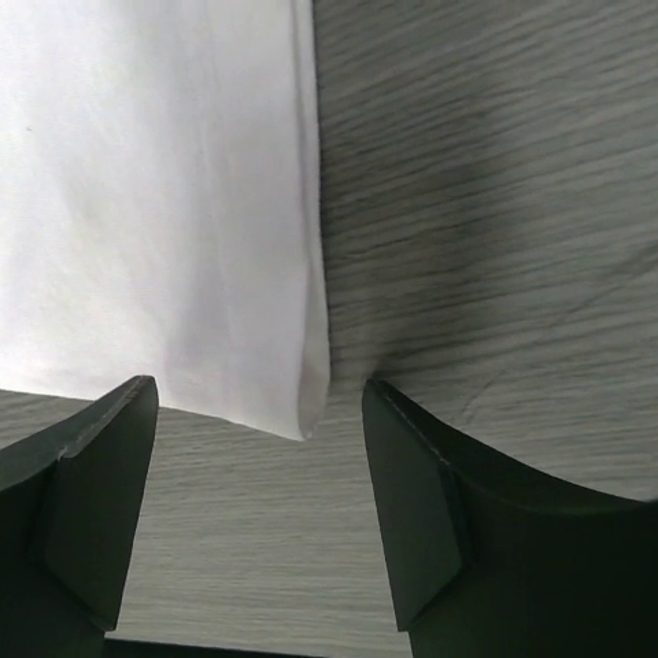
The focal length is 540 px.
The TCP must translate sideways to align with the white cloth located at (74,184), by 2.0 inches to the left.
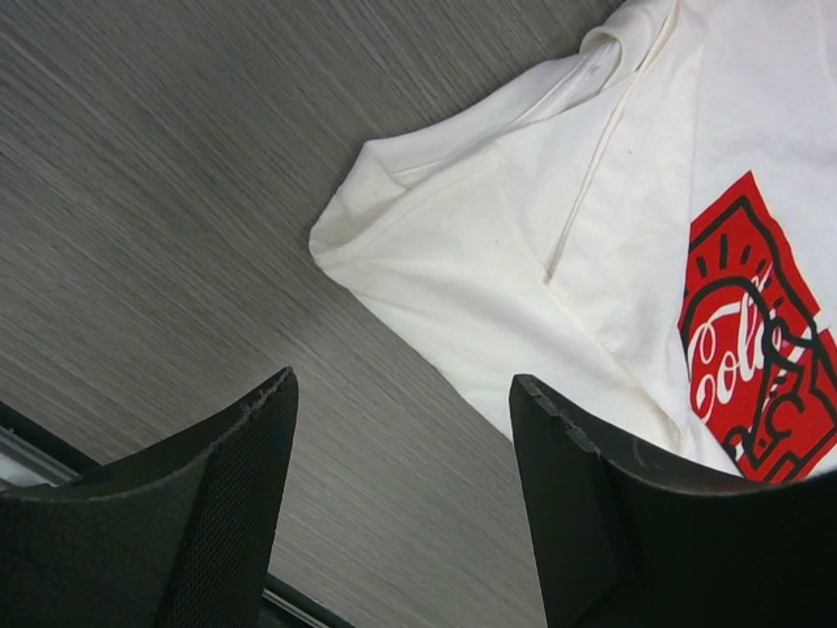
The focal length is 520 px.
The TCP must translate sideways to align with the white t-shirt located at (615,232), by 5.1 inches to the right.
